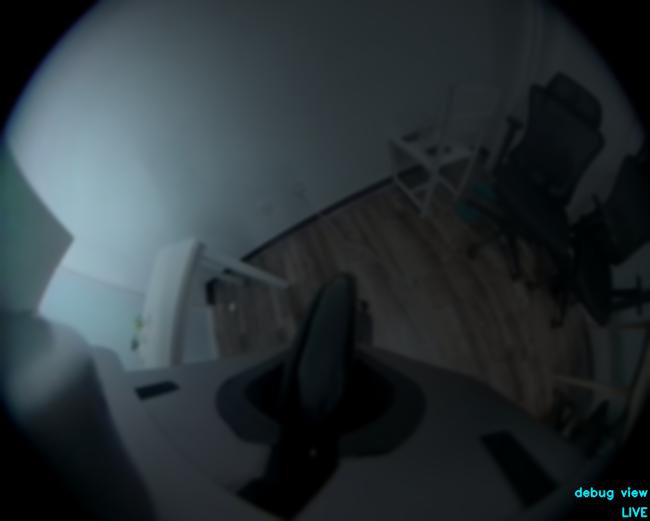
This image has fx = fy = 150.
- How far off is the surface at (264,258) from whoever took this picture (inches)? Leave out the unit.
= 51.9
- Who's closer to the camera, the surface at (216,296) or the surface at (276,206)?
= surface at (276,206)
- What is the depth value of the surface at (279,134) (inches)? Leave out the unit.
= 24.3
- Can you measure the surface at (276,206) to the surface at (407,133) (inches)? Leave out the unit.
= 40.2
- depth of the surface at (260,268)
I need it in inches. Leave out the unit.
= 51.1
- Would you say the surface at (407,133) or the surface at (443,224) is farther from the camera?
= surface at (443,224)
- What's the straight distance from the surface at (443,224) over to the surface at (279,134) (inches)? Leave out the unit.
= 45.8
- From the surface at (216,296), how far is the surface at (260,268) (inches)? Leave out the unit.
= 26.0
